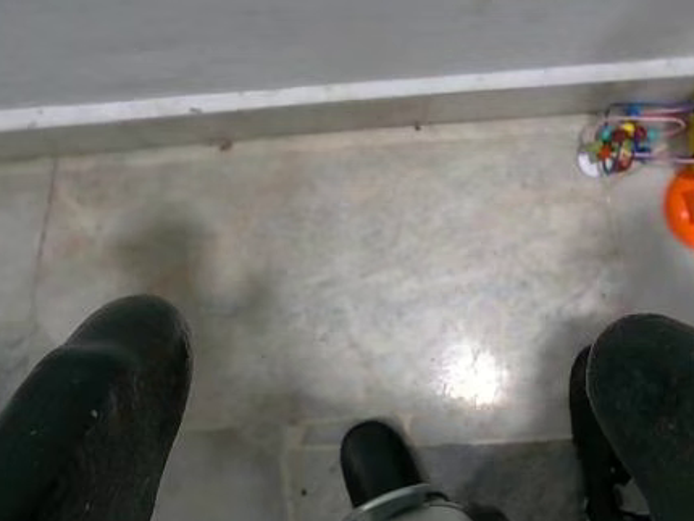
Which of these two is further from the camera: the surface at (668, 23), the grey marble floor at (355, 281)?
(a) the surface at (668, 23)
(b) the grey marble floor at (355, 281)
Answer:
(b)
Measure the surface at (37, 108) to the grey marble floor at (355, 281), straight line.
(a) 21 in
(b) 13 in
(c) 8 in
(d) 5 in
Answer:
(b)
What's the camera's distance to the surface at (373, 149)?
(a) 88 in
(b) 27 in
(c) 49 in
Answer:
(b)
